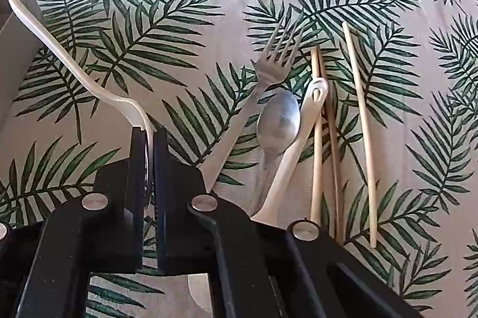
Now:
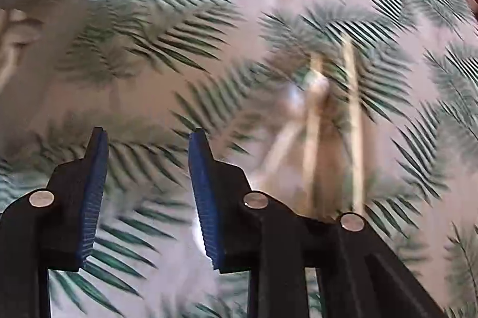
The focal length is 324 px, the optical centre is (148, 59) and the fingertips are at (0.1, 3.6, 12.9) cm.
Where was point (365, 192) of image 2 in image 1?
[379, 213]
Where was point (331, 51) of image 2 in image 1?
[328, 43]
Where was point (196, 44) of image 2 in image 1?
[169, 51]
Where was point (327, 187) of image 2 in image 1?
[337, 214]
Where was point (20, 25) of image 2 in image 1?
out of view
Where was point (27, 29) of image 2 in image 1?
out of view
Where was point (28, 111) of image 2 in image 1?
out of view
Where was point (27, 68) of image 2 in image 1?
out of view
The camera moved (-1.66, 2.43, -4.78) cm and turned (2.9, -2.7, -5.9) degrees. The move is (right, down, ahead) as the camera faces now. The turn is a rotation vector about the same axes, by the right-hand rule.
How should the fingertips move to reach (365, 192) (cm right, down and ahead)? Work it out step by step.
Same point in image 1: (379, 213)
Lens distortion: too large to triangulate
Depth by eye ≈ 19.5 cm
Right of the camera ≈ 16.9 cm
Down from the camera ≈ 10.4 cm
Offset = (right, down, depth) − fingertips = (16.9, 10.4, 19.5) − (0.1, 3.6, 12.9) = (16.8, 6.8, 6.6) cm
Would closing now pinch that exact spot? no
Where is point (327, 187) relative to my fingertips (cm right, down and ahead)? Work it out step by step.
Same point in image 1: (337, 214)
Lens distortion: too large to triangulate
Depth by eye ≈ 20.4 cm
Right of the camera ≈ 13.6 cm
Down from the camera ≈ 9.8 cm
Offset = (right, down, depth) − fingertips = (13.6, 9.8, 20.4) − (0.1, 3.6, 12.9) = (13.5, 6.2, 7.5) cm
Would closing now pinch that exact spot? no
